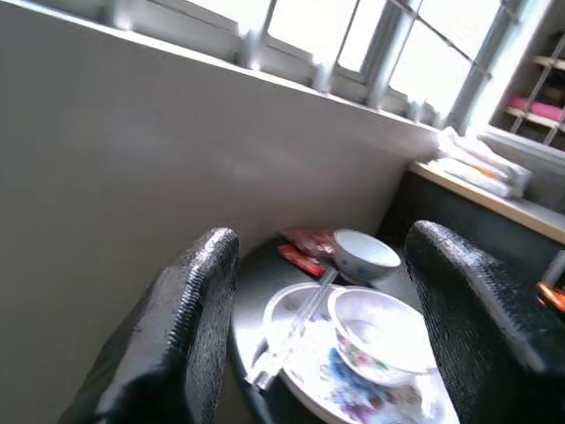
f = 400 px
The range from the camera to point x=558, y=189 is 96.1 cm.
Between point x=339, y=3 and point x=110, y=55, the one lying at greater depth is point x=339, y=3.
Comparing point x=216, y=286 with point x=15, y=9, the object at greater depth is point x=15, y=9.
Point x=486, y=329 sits 6.5 cm from the camera.
